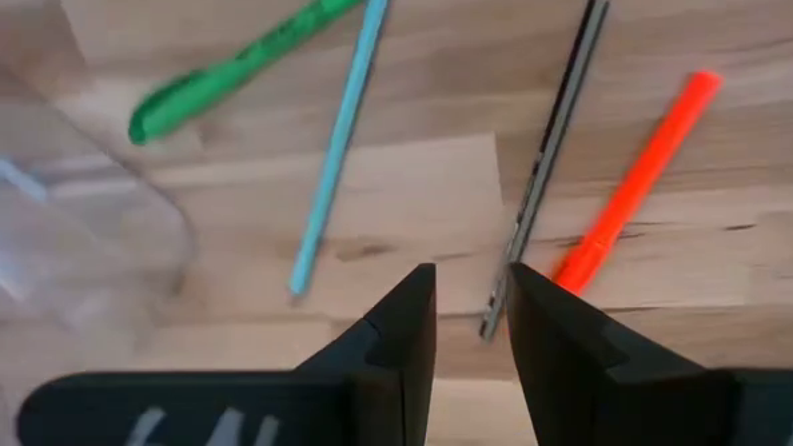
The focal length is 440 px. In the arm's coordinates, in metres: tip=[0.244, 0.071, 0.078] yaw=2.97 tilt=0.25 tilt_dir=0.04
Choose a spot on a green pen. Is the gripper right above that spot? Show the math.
Green pen: at (247, 56)
Spot straight below the gripper: (510, 168)
Offset right in the image ≈ -0.118 m
Offset up in the image ≈ 0.046 m
Image right, in the arm's axes = (cos(yaw), sin(yaw)) = (cos(2.97), sin(2.97)) = (-0.985, 0.171)
Image up, in the arm's axes = (-sin(yaw), cos(yaw)) = (-0.171, -0.985)
Move = offset right × image right + offset up × image up = -0.118 × (-0.985, 0.171) + 0.046 × (-0.171, -0.985) = (0.108, -0.065) m
New position = tip + move = (0.244, 0.071) + (0.108, -0.065) = (0.352, 0.006) m
Distance to move = √(0.108² + (-0.065)²) = 0.126 m
Lined up (within 0.02 m)? 0.126 ≥ 0.02, so no
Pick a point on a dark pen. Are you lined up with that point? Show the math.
Dark pen: at (548, 166)
Spot straight below the gripper: (510, 168)
Offset right in the image ≈ 0.016 m
Offset up in the image ≈ 0.004 m
Image right, in the arm's axes = (cos(yaw), sin(yaw)) = (cos(2.97), sin(2.97)) = (-0.985, 0.171)
Image up, in the arm's axes = (-sin(yaw), cos(yaw)) = (-0.171, -0.985)
Move = offset right × image right + offset up × image up = 0.016 × (-0.985, 0.171) + 0.004 × (-0.171, -0.985) = (-0.016, -0.001) m
New position = tip + move = (0.244, 0.071) + (-0.016, -0.001) = (0.228, 0.070) m
Distance to move = √((-0.016)² + (-0.001)²) = 0.016 m
Lined up (within 0.02 m)? 0.016 < 0.02, so yes
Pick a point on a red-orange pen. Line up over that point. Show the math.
Red-orange pen: at (634, 184)
Spot straight below the gripper: (510, 168)
Offset right in the image ≈ 0.051 m
Offset up in the image ≈ -0.001 m
Image right, in the arm's axes = (cos(yaw), sin(yaw)) = (cos(2.97), sin(2.97)) = (-0.985, 0.171)
Image up, in the arm's axes = (-sin(yaw), cos(yaw)) = (-0.171, -0.985)
Move = offset right × image right + offset up × image up = 0.051 × (-0.985, 0.171) + (-0.001) × (-0.171, -0.985) = (-0.050, 0.010) m
New position = tip + move = (0.244, 0.071) + (-0.050, 0.010) = (0.194, 0.081) m
Distance to move = √((-0.050)² + 0.010²) = 0.051 m
Already lined up (within 0.02 m)? 0.051 ≥ 0.02, so no
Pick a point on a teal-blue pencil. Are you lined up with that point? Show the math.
Teal-blue pencil: at (339, 134)
Spot straight below the gripper: (510, 168)
Offset right in the image ≈ -0.076 m
Offset up in the image ≈ 0.013 m
Image right, in the arm's axes = (cos(yaw), sin(yaw)) = (cos(2.97), sin(2.97)) = (-0.985, 0.171)
Image up, in the arm's axes = (-sin(yaw), cos(yaw)) = (-0.171, -0.985)
Move = offset right × image right + offset up × image up = -0.076 × (-0.985, 0.171) + 0.013 × (-0.171, -0.985) = (0.073, -0.026) m
New position = tip + move = (0.244, 0.071) + (0.073, -0.026) = (0.317, 0.045) m
Distance to move = √(0.073² + (-0.026)²) = 0.077 m
Lined up (within 0.02 m)? 0.077 ≥ 0.02, so no
